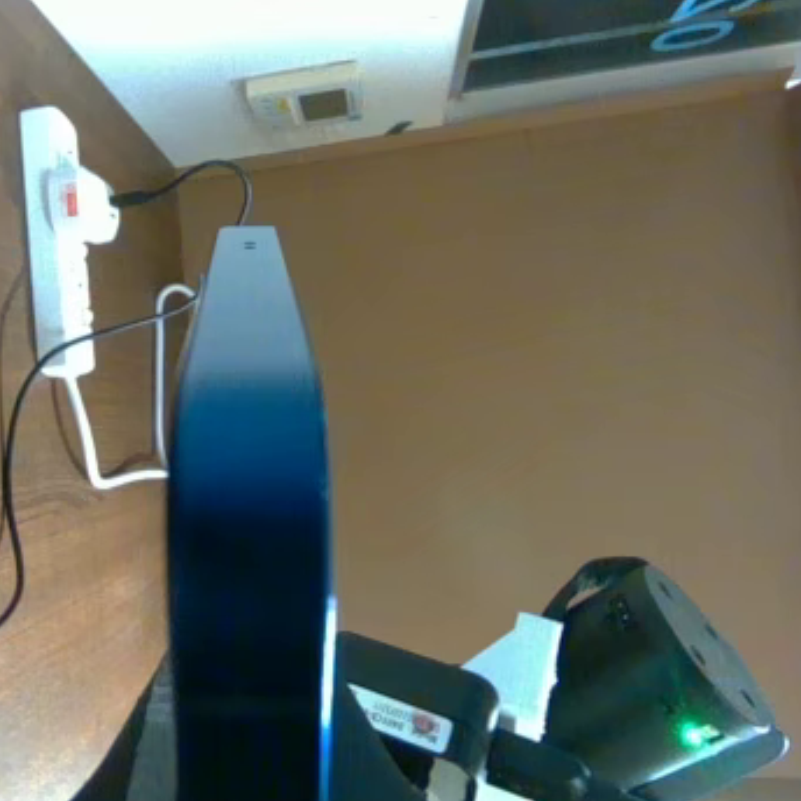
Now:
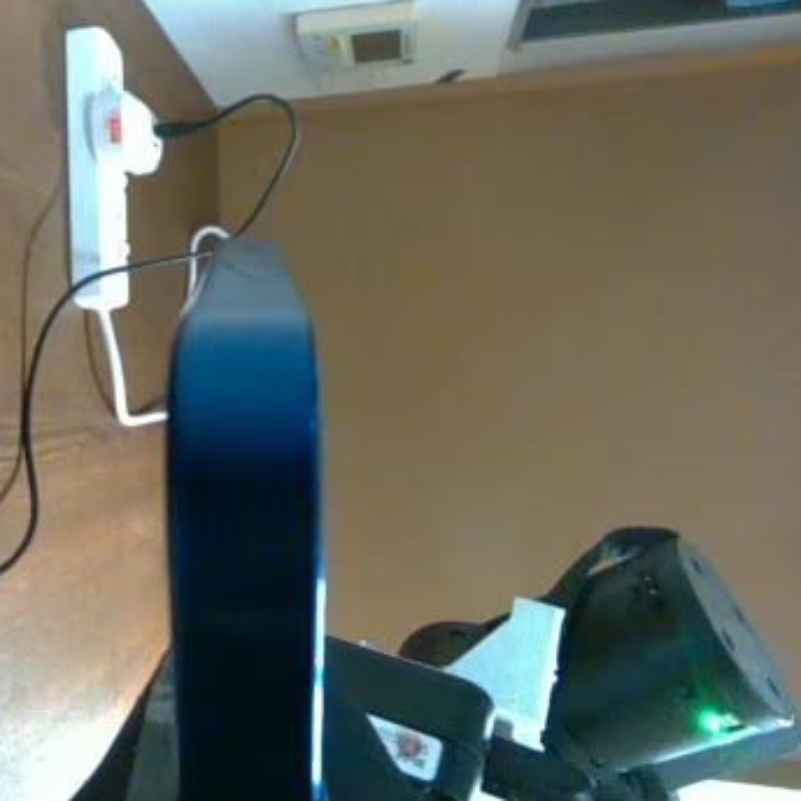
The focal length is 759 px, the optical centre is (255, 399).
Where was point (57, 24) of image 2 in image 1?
[10, 107]
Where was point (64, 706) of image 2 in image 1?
[50, 779]
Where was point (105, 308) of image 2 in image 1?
[72, 376]
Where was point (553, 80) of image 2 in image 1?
[495, 127]
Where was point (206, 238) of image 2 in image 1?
[171, 297]
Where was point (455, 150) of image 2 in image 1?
[407, 198]
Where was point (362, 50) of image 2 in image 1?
[310, 109]
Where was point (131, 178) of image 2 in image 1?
[91, 247]
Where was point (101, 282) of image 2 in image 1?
[67, 352]
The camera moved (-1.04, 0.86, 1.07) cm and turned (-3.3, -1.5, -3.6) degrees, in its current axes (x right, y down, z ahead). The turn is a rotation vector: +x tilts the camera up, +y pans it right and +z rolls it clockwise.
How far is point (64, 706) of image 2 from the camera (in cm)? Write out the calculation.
Match in image 1: (50, 779)
Lens distortion: small
Corrected for the turn = (50, 779) rotated by (3.3, 1.5, 3.6) degrees = (55, 711)
Disparity in x = 55 - 64 = -9 px, too small to triangulate
Estimated depth ~ 53.4 cm
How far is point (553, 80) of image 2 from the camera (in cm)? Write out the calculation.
Match in image 1: (495, 127)
Lens distortion: small
Corrected for the turn = (495, 127) rotated by (3.3, 1.5, 3.6) degrees = (541, 91)
Disparity in x = 541 - 553 = -12 px
Pixels from centre = 541 - 255 = 286 px
Depth = (focal length * move right - pixels from centre * move ahead) / disparity = (759 * (-1.04) - 286 * 1.07) / (-12) = (-789.36 - 306.02) / (-12) = -1095.38 / (-12) = 91.3 cm
